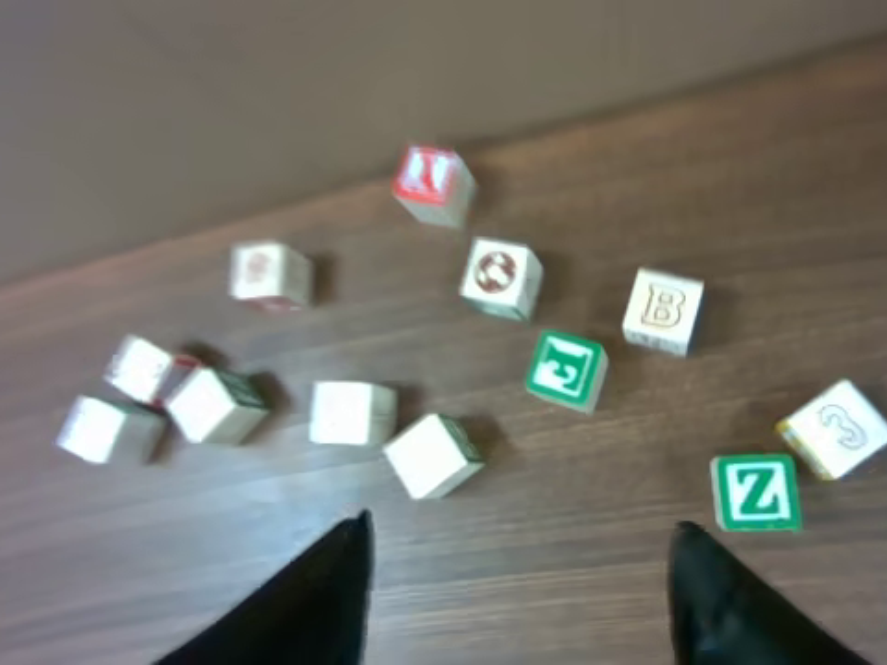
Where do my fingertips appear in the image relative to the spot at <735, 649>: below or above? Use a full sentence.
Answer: In the image, the fingertips are above the spot at <735, 649>.
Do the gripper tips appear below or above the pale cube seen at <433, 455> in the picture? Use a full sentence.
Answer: In the picture, the gripper tips are below the pale cube seen at <433, 455>.
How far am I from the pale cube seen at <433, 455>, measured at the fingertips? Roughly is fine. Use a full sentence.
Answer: The gap between the jaw tips and the pale cube seen at <433, 455> is about 20 centimetres.
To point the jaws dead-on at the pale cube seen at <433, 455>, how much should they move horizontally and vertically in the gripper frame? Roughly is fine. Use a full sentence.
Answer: The sideways and vertical offset from the gripper's axis to the pale cube seen at <433, 455> is 4 centimetres left and 10 centimetres down.
